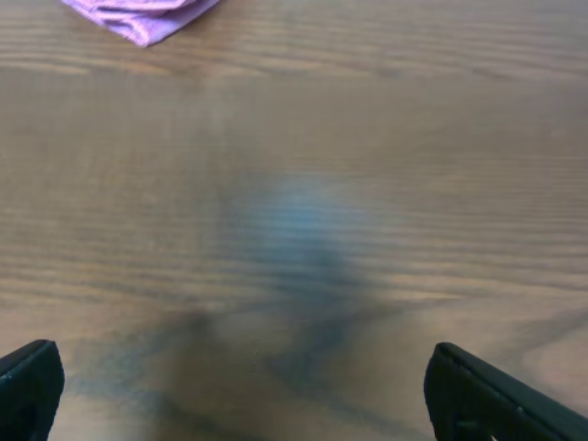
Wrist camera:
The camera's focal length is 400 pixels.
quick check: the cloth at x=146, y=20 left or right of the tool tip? Left.
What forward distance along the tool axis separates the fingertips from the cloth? 275 millimeters.
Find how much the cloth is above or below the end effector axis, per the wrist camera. Up by 78 millimeters.
